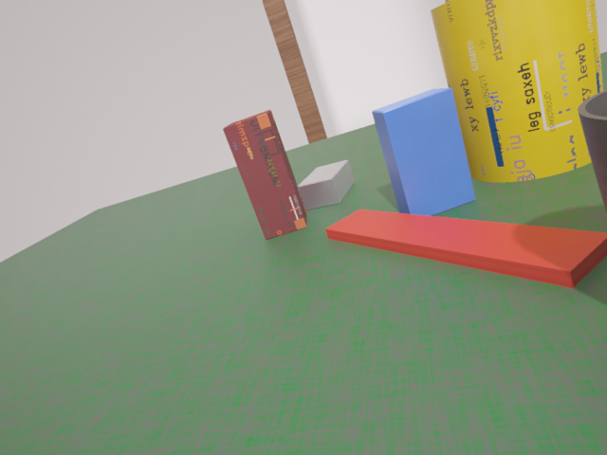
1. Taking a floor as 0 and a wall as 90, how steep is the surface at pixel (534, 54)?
approx. 89°
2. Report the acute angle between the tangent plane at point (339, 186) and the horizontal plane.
approx. 89°
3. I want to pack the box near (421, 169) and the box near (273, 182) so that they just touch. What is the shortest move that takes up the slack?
approx. 0.078 m
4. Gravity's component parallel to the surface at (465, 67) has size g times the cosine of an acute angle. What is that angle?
approx. 1°
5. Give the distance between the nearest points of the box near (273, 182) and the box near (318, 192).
approx. 0.005 m
